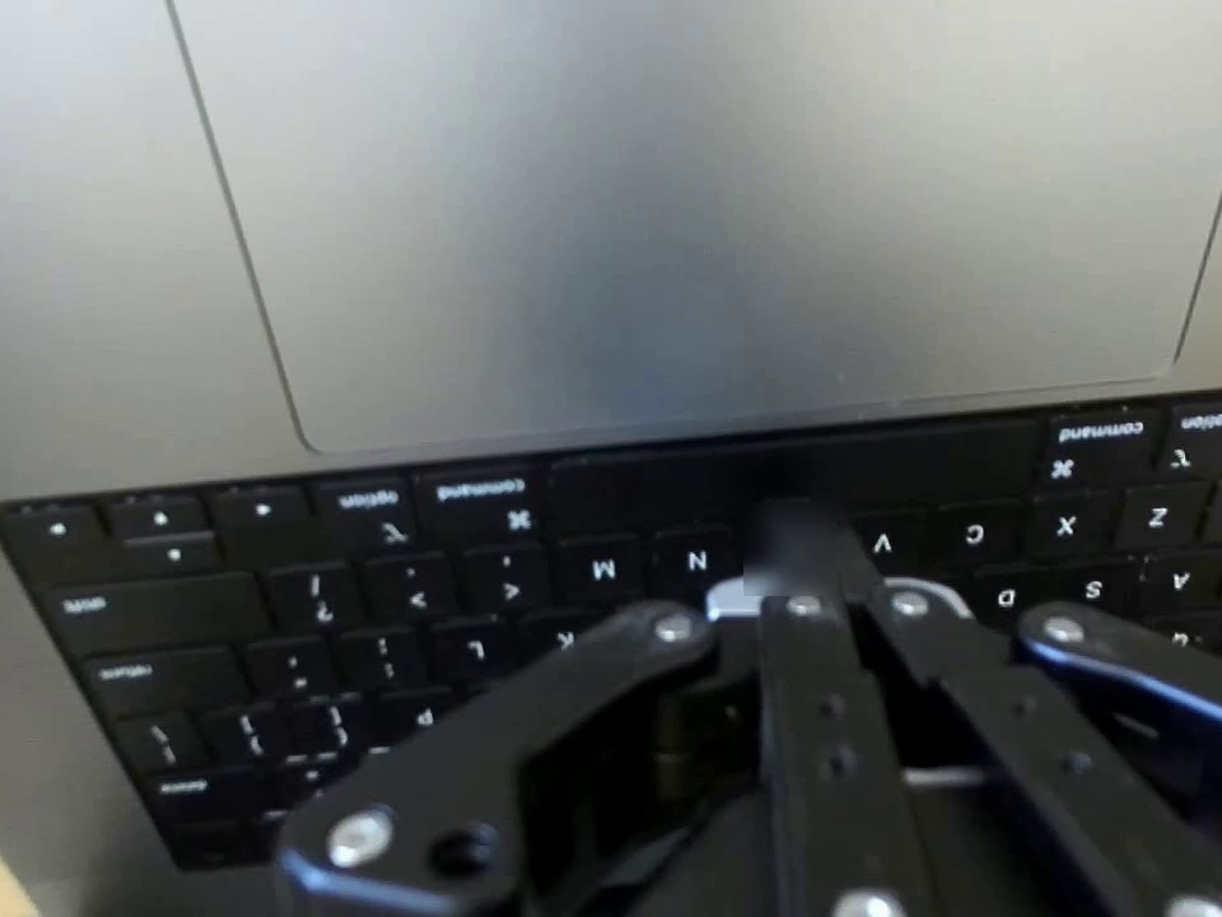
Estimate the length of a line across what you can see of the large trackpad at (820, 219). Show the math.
True size ~ 15.9 cm
Endpoints: (243, 227), (1213, 215)
Apparent size = sqrt((1213 - 243)**2 + (227 - 215)**2) = 970 px
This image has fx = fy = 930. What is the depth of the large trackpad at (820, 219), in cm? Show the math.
Distance = focal length * true size / apparent size = 930 * 15.9 / 970 = 15.2 cm
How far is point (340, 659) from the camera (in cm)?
19.8
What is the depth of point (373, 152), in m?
0.141
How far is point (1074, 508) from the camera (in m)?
0.190
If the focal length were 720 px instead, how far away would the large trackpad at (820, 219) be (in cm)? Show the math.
Distance = focal length * true size / apparent size = 720 * 15.9 / 970 = 11.8 cm
